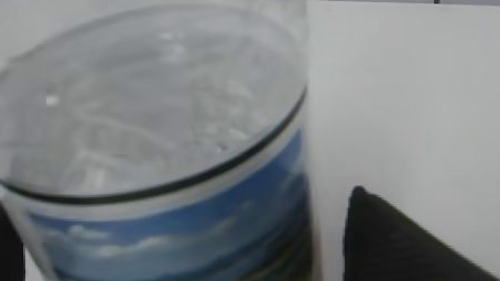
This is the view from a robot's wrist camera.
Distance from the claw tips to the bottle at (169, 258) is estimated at 3.7 cm.
